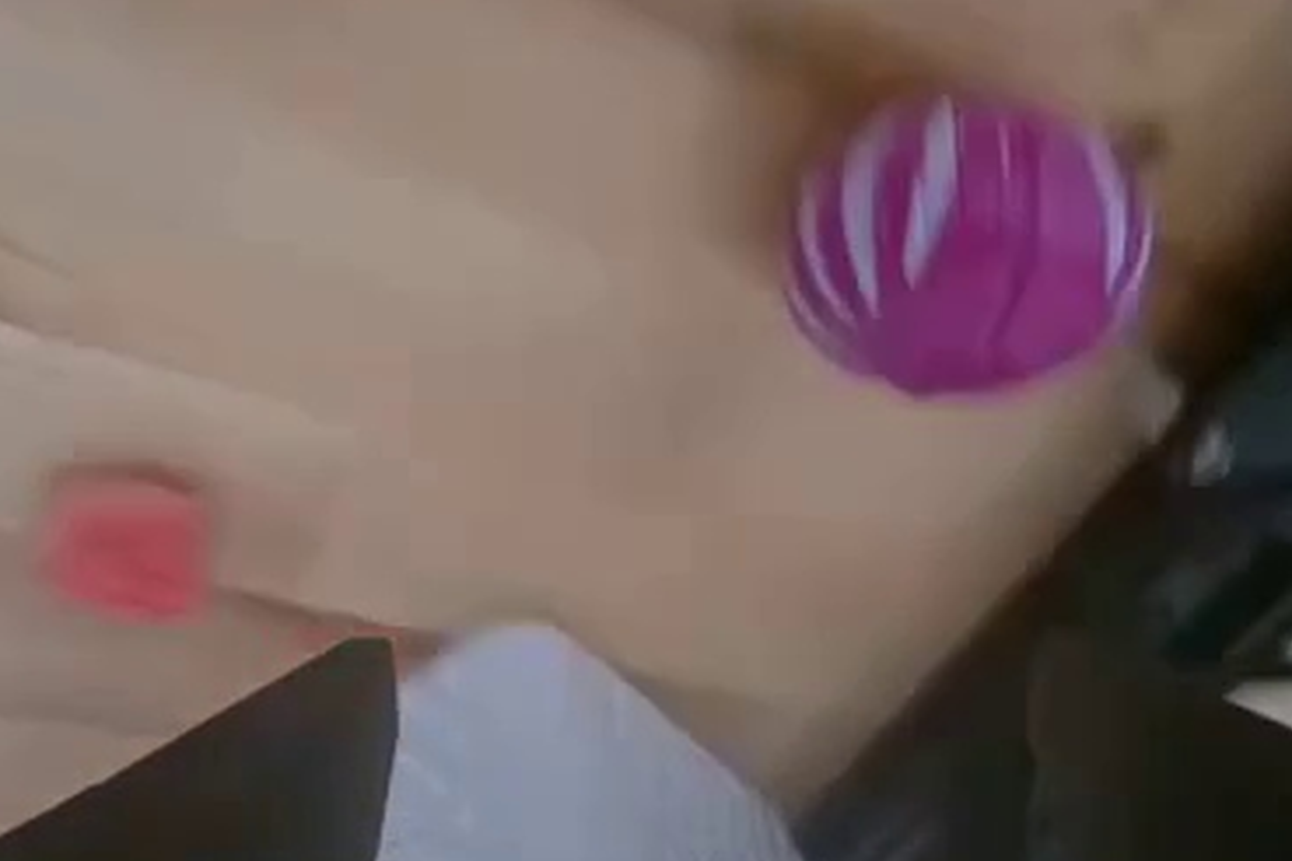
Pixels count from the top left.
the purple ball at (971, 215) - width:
5.6 centimeters
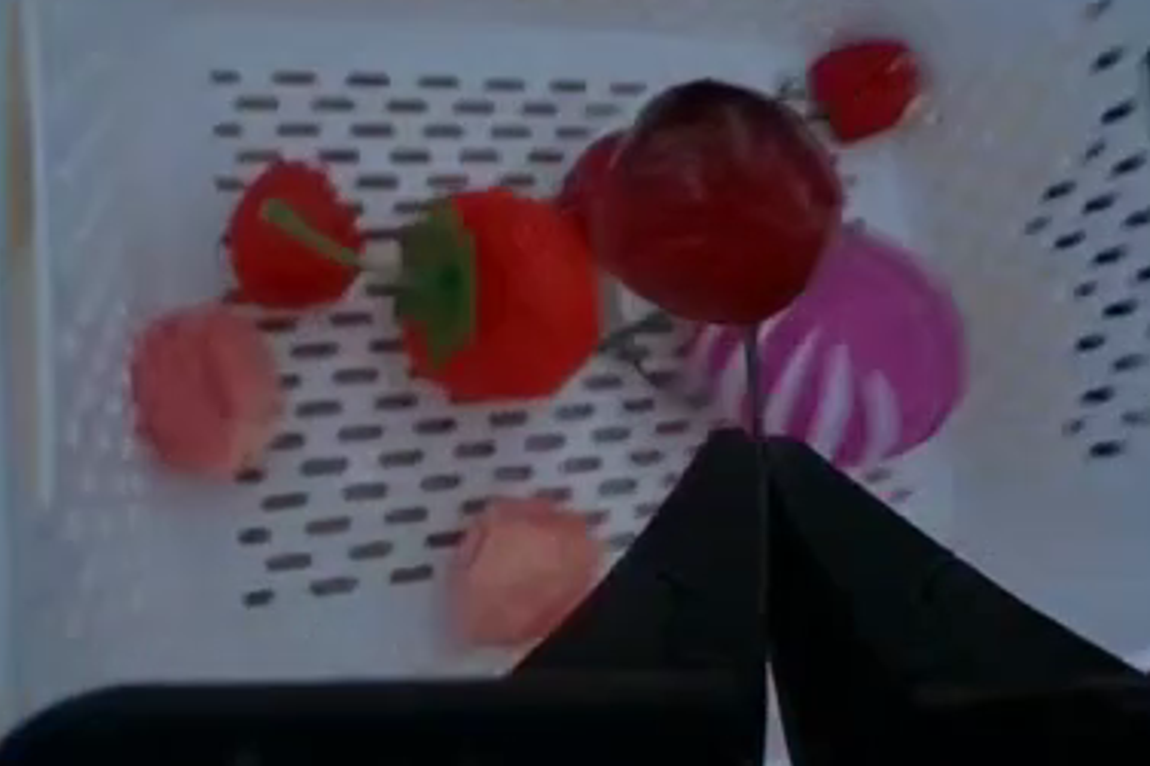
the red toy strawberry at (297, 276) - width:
2.3 centimeters
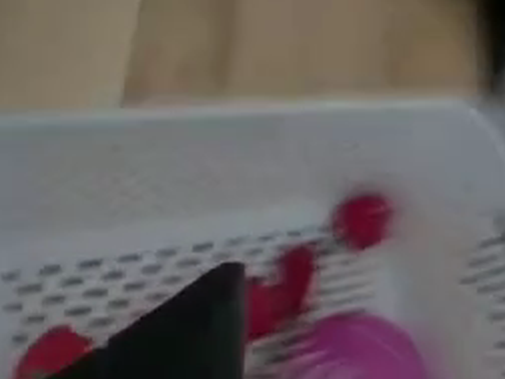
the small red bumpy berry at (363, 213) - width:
2.4 centimeters
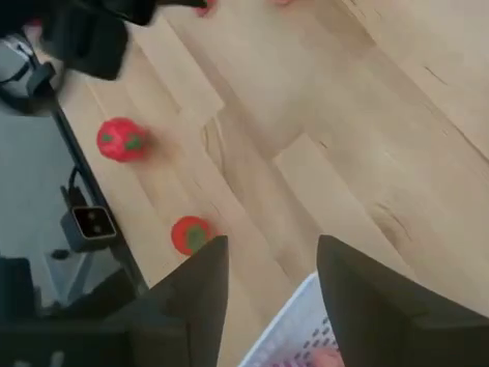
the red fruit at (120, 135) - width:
5.4 centimeters
